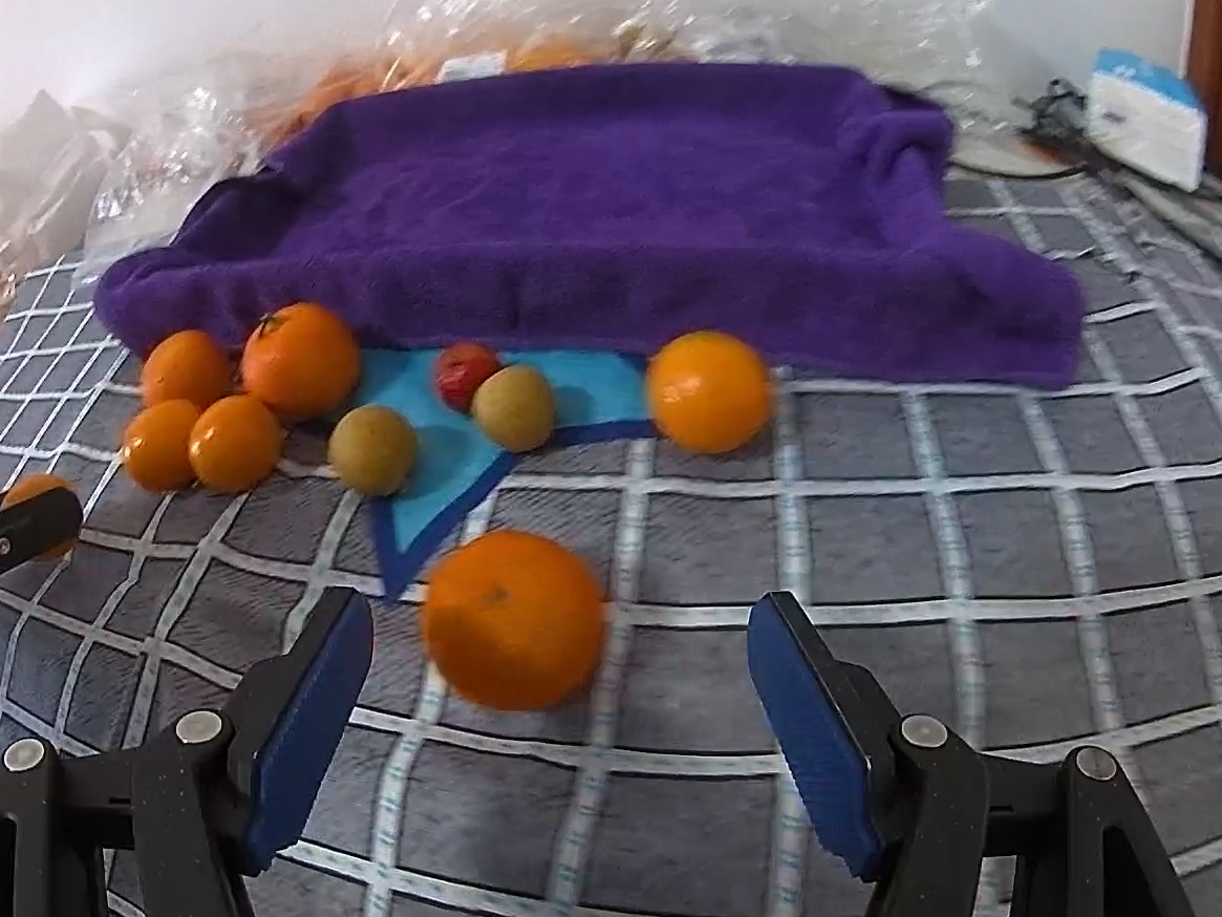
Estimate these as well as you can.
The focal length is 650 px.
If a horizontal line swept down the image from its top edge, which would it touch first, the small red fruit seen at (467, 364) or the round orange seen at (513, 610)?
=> the small red fruit
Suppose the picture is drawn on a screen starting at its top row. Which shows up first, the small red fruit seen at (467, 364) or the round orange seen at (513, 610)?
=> the small red fruit
